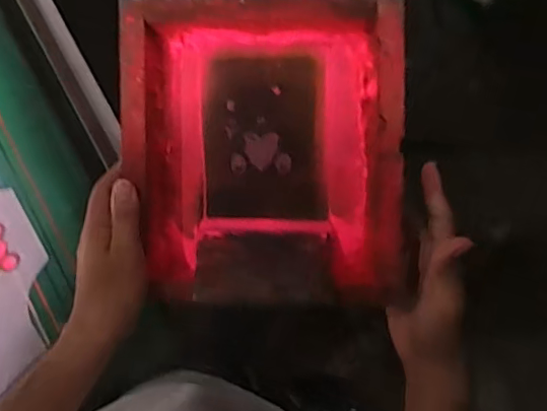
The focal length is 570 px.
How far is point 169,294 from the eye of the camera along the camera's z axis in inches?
18.89

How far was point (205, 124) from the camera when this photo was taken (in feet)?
1.70

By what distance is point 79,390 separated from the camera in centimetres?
46.3

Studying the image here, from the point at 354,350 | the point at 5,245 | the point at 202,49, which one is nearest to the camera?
the point at 202,49

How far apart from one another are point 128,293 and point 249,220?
5.06 inches

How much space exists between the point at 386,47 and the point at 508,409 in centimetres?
69.7

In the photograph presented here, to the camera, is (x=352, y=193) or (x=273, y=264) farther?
(x=352, y=193)

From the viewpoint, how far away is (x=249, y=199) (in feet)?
1.74

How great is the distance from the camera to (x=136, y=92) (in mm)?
468

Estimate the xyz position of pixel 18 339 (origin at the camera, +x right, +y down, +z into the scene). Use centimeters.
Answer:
(-29.0, 15.2, 63.3)

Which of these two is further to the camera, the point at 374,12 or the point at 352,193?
the point at 352,193

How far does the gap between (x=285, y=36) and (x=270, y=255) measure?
0.653 ft

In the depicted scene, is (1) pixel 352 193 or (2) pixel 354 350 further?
(2) pixel 354 350

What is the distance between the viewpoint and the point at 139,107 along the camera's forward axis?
471 millimetres

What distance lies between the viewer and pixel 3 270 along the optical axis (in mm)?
646

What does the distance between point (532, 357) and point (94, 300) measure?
33.85 inches

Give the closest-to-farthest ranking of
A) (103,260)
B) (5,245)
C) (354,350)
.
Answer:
(103,260) < (5,245) < (354,350)

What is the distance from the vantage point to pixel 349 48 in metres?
0.51

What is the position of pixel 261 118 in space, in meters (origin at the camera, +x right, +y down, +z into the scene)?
(-0.011, -0.080, 0.518)

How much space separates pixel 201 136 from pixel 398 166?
0.18 meters

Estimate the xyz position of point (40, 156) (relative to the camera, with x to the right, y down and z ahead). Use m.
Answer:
(-0.288, -0.060, 0.679)

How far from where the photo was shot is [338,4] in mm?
470

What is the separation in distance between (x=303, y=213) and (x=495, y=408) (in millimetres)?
606
